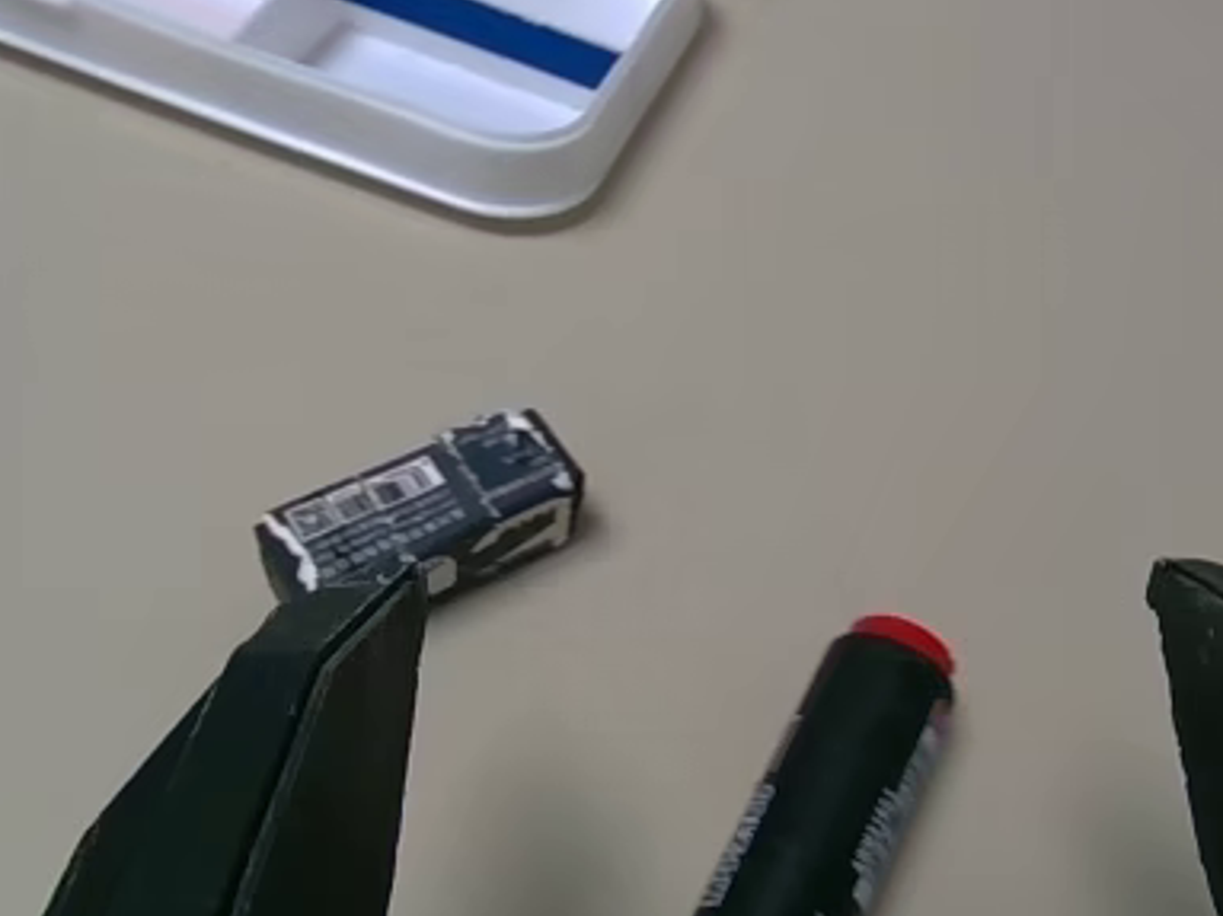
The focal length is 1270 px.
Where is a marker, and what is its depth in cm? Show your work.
Location: (799, 872)
Opposite edges: (733, 839), (870, 908)
Size in pixels = √((870 - 733)² + (908 - 839)²) = 153 px
Real size ≈ 1.8 cm
Depth = focal length · real size / size in pixels = 1270 · 1.8 / 153 = 14.9 cm
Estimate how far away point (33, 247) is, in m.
0.196
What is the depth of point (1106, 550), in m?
0.200
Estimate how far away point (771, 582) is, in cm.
18.6
